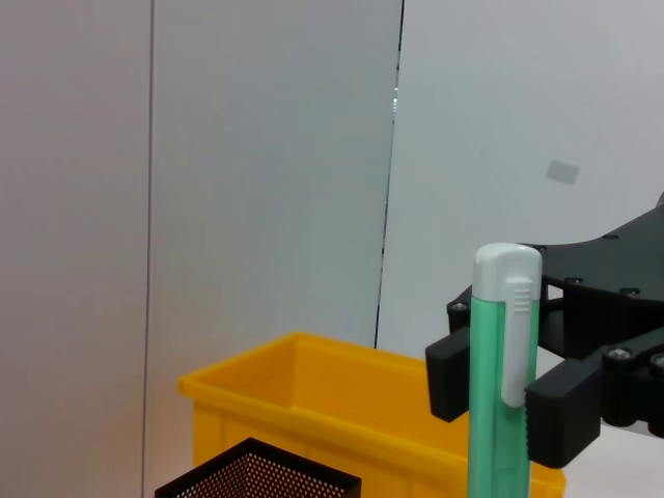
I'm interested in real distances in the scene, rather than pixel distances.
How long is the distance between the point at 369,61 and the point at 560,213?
0.887 feet

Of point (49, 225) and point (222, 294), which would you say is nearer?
point (49, 225)

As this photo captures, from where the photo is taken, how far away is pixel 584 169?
2.263 ft

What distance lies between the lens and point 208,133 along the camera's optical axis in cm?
47.4

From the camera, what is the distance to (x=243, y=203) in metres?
0.523

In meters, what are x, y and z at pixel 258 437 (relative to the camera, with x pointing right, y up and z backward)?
(-0.039, -0.110, -0.375)

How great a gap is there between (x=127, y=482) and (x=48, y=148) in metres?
0.238

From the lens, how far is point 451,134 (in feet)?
2.461

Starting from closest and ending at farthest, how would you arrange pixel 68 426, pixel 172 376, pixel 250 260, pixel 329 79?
pixel 68 426 → pixel 172 376 → pixel 250 260 → pixel 329 79

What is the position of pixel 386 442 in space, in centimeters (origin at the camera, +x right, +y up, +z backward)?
(3.2, -9.9, -32.8)

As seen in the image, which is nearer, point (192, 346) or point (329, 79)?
point (192, 346)

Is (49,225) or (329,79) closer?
(49,225)

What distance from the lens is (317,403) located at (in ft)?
1.636

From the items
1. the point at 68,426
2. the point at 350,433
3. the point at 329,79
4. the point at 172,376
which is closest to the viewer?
the point at 350,433

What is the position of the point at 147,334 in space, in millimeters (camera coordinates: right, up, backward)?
(-124, -58, -444)

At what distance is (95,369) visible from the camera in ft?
1.336

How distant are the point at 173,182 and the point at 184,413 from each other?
17.9 centimetres

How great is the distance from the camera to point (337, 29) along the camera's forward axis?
62.9 centimetres

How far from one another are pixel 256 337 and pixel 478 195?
0.332 metres

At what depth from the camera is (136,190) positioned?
41.8 cm

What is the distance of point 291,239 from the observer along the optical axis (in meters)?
0.598

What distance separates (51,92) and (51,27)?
3.5cm

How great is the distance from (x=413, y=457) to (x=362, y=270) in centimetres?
44.5
